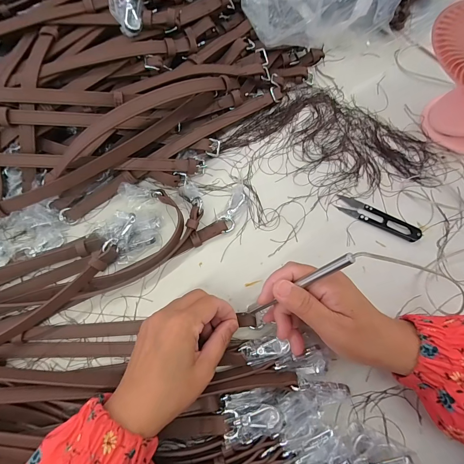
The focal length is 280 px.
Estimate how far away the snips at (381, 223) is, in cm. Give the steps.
Edge pixels: (338, 199), (421, 238)
True size ≈ 11.0 cm
Size in the image = √((421 - 338)² + (238 - 199)²) = 92 px
Distance = focal length × true size / size in the image = 280 × 11.0 / 92 = 33.5 cm
